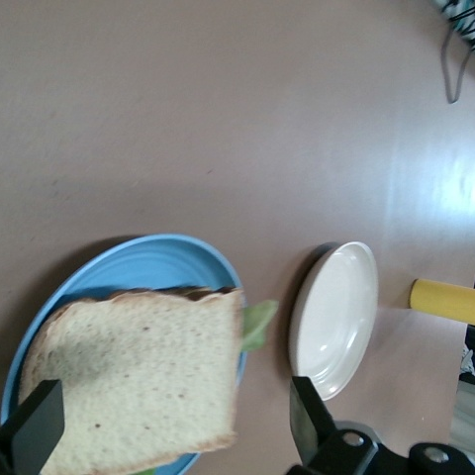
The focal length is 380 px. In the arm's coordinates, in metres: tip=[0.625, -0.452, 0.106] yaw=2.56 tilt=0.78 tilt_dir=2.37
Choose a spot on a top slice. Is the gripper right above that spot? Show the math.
Top slice: pixel (141, 377)
Where the gripper would land: (89, 330)
Gap right in the picture: about 0.021 m
Gap up in the picture: about -0.032 m
Picture right, in the arm's axes = (cos(yaw), sin(yaw)) = (cos(2.56), sin(2.56)) = (-0.836, 0.549)
Picture up, in the arm's axes = (-sin(yaw), cos(yaw)) = (-0.549, -0.836)
Move = gap right * picture right + gap up * picture up = 0.021 * (-0.836, 0.549) + (-0.032) * (-0.549, -0.836) = (0.000, 0.038) m
Goal = tip + move = (0.625, -0.452) + (0.000, 0.038) = (0.625, -0.414) m
Length of the move = sqrt(0.000^2 + 0.038^2) = 0.038 m
Lined up (within 0.02 m)? 0.038 >= 0.02, so no
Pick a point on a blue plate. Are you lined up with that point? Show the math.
Blue plate: pixel (141, 259)
Where the gripper would land: (89, 330)
Gap right in the picture: about 0.055 m
Gap up in the picture: about 0.026 m
Picture right, in the arm's axes = (cos(yaw), sin(yaw)) = (cos(2.56), sin(2.56)) = (-0.836, 0.549)
Picture up, in the arm's axes = (-sin(yaw), cos(yaw)) = (-0.549, -0.836)
Move = gap right * picture right + gap up * picture up = 0.055 * (-0.836, 0.549) + 0.026 * (-0.549, -0.836) = (-0.060, 0.008) m
Goal = tip + move = (0.625, -0.452) + (-0.060, 0.008) = (0.565, -0.444) m
Length of the move = sqrt((-0.060)^2 + 0.008^2) = 0.061 m
Lined up (within 0.02 m)? 0.061 >= 0.02, so no
